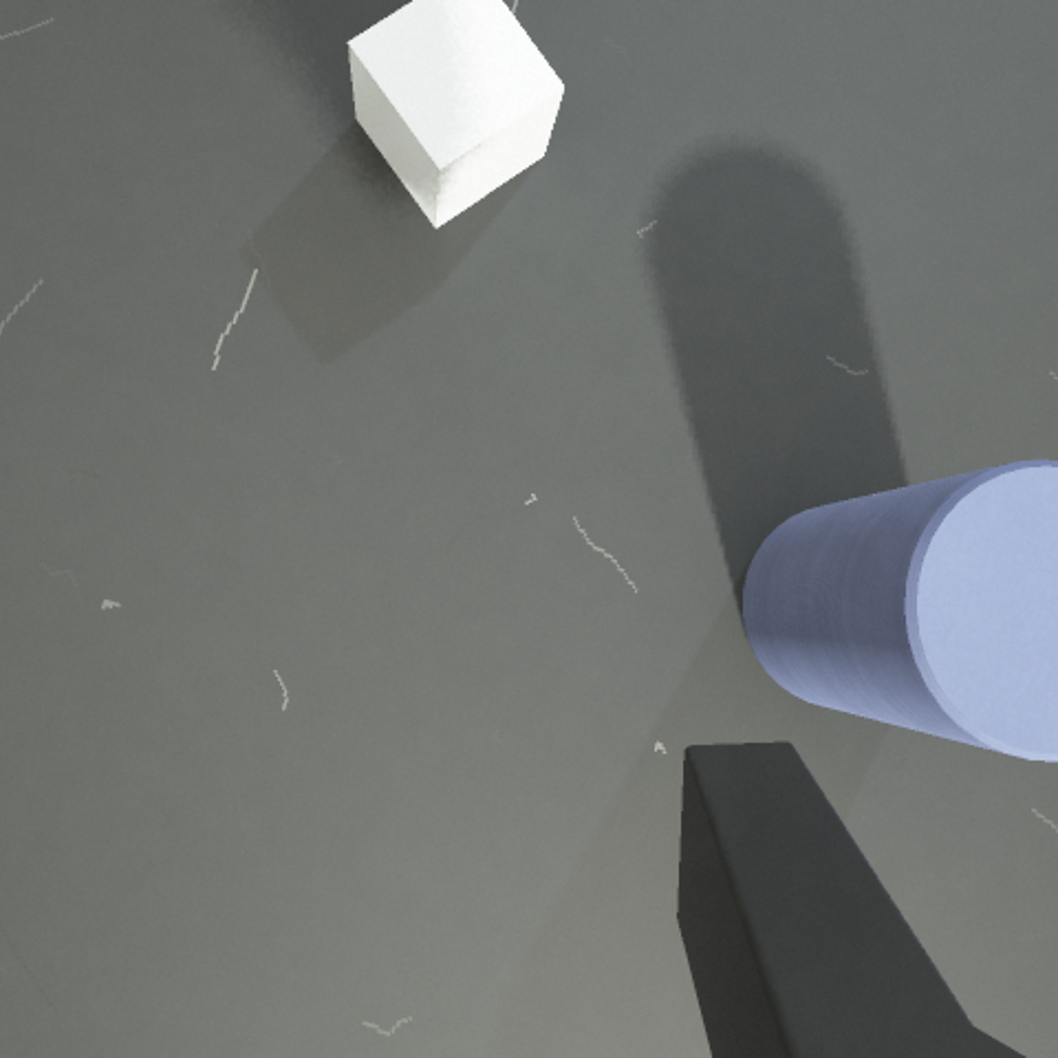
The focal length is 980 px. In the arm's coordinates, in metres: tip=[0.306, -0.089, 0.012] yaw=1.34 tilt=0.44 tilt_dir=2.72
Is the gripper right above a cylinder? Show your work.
Cylinder: at (977, 609)
Going straight down, the gripper lands at: (309, 721)
Gap right in the image ≈ 0.090 m
Gap up in the image ≈ 0.017 m
Image right, in the arm's axes = (cos(yaw), sin(yaw)) = (cos(1.34), sin(1.34)) = (0.229, 0.973)
Image up, in the arm's axes = (-sin(yaw), cos(yaw)) = (-0.973, 0.229)
Move = gap right × image right + gap up × image up = 0.090 × (0.229, 0.973) + 0.017 × (-0.973, 0.229) = (0.004, 0.091) m
New position = tip + move = (0.306, -0.089) + (0.004, 0.091) = (0.310, 0.002) m
Distance to move = √(0.004² + 0.091²) = 0.091 m
Lined up (within 0.02 m)? 0.091 ≥ 0.02, so no
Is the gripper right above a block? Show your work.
Block: at (452, 100)
Going straight down, the gripper lands at: (309, 721)
Gap right in the image ≈ 0.028 m
Gap up in the image ≈ 0.102 m
Image right, in the arm's axes = (cos(yaw), sin(yaw)) = (cos(1.34), sin(1.34)) = (0.229, 0.973)
Image up, in the arm's axes = (-sin(yaw), cos(yaw)) = (-0.973, 0.229)
Move = gap right × image right + gap up × image up = 0.028 × (0.229, 0.973) + 0.102 × (-0.973, 0.229) = (-0.093, 0.051) m
New position = tip + move = (0.306, -0.089) + (-0.093, 0.051) = (0.213, -0.038) m
Distance to move = √((-0.093)² + 0.051²) = 0.106 m
Lined up (within 0.02 m)? 0.106 ≥ 0.02, so no
